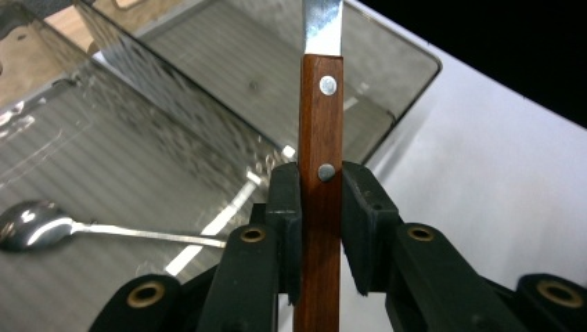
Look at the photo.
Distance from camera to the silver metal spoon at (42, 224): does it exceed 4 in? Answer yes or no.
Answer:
Yes
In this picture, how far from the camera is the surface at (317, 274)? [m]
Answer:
0.085 m
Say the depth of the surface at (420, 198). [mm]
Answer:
266 mm
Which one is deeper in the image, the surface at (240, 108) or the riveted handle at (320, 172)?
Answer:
The surface at (240, 108)
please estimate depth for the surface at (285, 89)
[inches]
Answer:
11.8 in
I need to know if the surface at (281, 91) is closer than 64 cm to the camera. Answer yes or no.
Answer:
Yes
